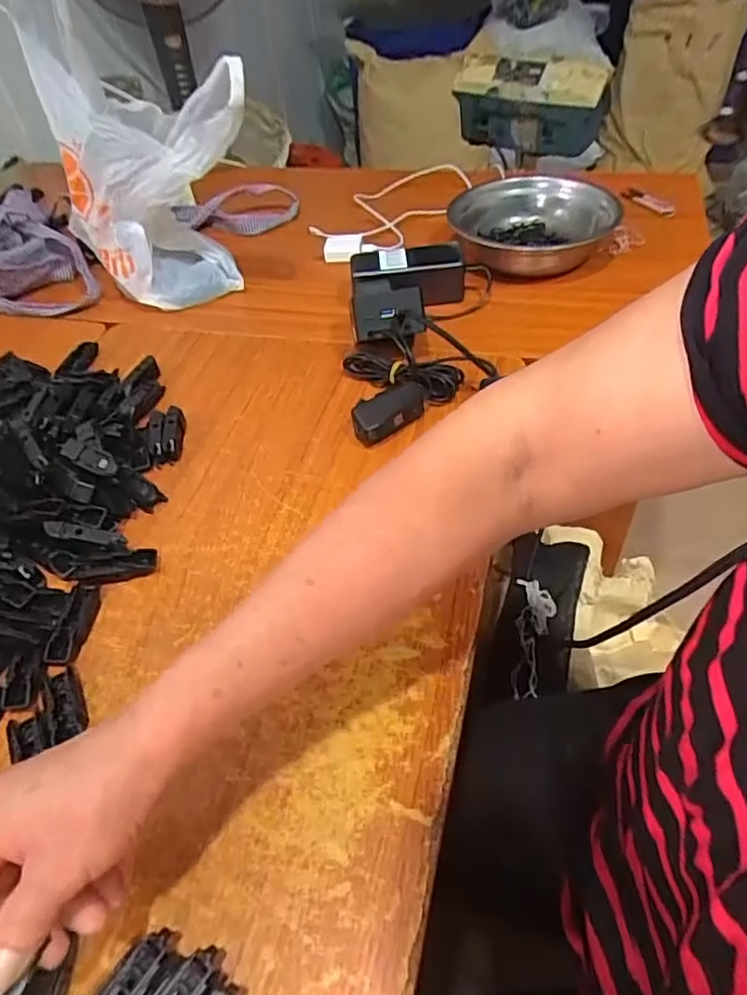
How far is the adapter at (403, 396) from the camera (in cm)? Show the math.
Opposite edges: (345, 372), (463, 372)
Real size: about 11.4 cm
Apparent size = 463 - 345 = 118 px
Focal length: about 620 px
Distance = focal length * real size / apparent size = 620 * 11.4 / 118 = 59.9 cm
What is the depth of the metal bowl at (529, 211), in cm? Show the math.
Opposite edges: (446, 217), (622, 217)
Real size: about 21.1 cm
Apparent size = 622 - 446 = 176 px
Distance = focal length * real size / apparent size = 620 * 21.1 / 176 = 74.3 cm
